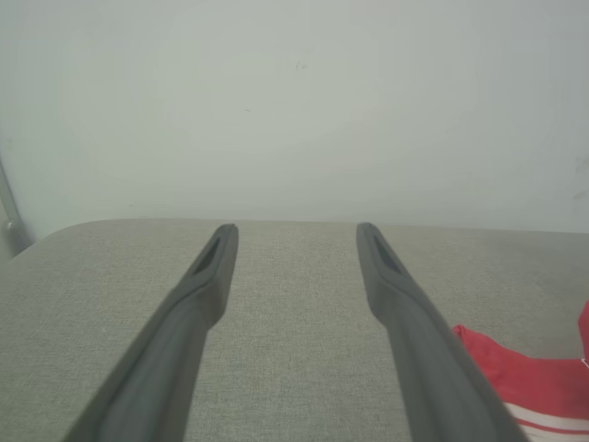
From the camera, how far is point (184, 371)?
6.5 centimetres

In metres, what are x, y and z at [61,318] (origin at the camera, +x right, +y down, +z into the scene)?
(-0.227, 0.096, 0.299)

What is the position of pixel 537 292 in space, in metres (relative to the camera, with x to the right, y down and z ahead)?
(0.300, 0.089, 0.352)

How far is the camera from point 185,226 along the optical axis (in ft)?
1.628

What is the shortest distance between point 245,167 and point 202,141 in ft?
0.347

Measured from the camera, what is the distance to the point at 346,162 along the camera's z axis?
2.195ft

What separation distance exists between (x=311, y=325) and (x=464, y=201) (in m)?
0.606

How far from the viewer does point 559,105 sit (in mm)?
620

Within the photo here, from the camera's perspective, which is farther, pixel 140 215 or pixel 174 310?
pixel 140 215

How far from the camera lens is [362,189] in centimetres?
69.9

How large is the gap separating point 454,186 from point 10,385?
0.797 metres

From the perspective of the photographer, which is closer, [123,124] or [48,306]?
[48,306]

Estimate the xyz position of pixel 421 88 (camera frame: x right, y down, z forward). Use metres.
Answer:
(0.266, -0.278, 0.603)

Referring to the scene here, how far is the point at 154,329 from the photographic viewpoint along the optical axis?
66mm

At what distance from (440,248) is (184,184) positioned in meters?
0.544

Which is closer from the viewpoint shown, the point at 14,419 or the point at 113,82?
the point at 14,419

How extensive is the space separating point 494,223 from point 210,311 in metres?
0.863

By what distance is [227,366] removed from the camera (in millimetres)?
255

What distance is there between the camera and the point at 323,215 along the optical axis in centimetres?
72.6

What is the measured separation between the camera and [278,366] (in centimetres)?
25.7

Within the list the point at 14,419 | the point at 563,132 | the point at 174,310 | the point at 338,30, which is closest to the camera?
the point at 174,310

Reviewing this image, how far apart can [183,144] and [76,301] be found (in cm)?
41.3

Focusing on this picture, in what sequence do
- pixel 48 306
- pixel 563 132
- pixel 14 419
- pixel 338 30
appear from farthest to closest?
pixel 563 132 > pixel 338 30 > pixel 48 306 > pixel 14 419
